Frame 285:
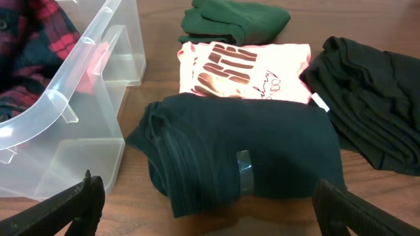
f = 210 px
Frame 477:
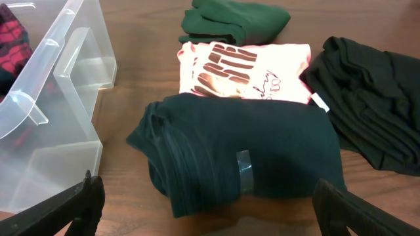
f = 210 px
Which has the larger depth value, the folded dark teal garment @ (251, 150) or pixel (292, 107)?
pixel (292, 107)

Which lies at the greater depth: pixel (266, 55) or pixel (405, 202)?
pixel (266, 55)

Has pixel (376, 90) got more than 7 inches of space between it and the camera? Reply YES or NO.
YES

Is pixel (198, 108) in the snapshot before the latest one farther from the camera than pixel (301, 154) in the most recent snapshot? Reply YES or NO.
YES

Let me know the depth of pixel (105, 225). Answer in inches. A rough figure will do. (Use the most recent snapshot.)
8

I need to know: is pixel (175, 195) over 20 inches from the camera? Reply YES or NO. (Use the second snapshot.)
NO

